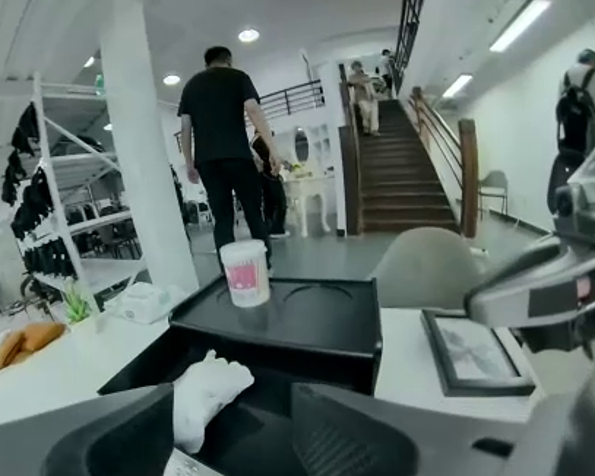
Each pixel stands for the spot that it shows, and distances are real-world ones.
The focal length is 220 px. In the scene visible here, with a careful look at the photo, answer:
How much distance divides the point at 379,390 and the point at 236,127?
1515mm

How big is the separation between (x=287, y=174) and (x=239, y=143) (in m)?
1.881

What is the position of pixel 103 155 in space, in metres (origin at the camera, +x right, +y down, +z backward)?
(-1.193, -0.602, -1.056)

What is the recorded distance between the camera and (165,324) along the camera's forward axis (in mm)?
341

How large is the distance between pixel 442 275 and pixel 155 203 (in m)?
1.540

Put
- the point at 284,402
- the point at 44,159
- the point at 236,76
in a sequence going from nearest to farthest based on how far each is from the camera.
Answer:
the point at 284,402
the point at 44,159
the point at 236,76

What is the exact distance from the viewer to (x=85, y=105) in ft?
3.308

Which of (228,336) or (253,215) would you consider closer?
(228,336)

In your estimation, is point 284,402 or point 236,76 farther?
point 236,76

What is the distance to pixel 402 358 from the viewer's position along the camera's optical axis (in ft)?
0.819

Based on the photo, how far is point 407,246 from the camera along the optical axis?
810 millimetres

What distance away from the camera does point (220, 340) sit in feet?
0.719

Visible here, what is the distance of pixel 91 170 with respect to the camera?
1.239 metres

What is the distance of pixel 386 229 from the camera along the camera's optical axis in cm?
306.8

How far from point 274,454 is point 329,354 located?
10.3 centimetres

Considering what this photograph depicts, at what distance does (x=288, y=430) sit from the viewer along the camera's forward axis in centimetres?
15.9

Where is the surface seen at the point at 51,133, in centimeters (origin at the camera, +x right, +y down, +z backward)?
(-149.3, -79.1, -83.7)

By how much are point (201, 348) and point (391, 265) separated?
0.722 m

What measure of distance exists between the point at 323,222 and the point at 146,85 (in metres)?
2.615

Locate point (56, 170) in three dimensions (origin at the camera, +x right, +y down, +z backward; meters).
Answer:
(-1.479, -0.534, -0.884)

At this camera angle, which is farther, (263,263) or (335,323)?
(263,263)

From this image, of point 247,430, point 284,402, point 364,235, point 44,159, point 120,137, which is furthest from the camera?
point 364,235

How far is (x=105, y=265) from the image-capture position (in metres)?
1.495
